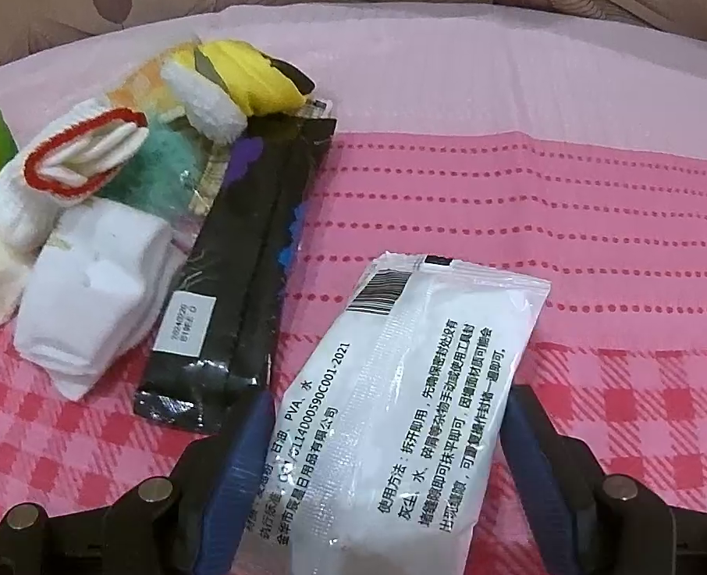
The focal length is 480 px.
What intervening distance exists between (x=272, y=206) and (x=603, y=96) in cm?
22.8

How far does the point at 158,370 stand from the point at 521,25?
14.44 inches

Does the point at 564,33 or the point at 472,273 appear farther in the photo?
the point at 564,33

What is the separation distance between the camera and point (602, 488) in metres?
0.072

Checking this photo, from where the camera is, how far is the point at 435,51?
31.4 cm

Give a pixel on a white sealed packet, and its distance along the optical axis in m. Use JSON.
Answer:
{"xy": [412, 405], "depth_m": 0.113}

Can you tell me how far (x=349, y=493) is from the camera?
0.104 m

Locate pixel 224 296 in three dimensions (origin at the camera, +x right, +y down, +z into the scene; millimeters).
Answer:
(-48, 4, 175)

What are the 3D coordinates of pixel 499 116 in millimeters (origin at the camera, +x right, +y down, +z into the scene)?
(84, -100, 258)

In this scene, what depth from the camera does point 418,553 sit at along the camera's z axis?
9.6 cm

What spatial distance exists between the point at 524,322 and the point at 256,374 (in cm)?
9.0

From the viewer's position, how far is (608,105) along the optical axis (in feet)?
0.853

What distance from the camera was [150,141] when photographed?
0.229 m

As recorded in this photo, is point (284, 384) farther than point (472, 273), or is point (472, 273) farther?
point (284, 384)

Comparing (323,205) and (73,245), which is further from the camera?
(323,205)

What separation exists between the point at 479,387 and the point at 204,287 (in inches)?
4.34

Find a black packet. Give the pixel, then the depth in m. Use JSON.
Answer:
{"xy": [240, 279], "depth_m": 0.179}

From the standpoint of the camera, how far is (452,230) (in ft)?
0.676

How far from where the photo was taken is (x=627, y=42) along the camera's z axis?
0.319m
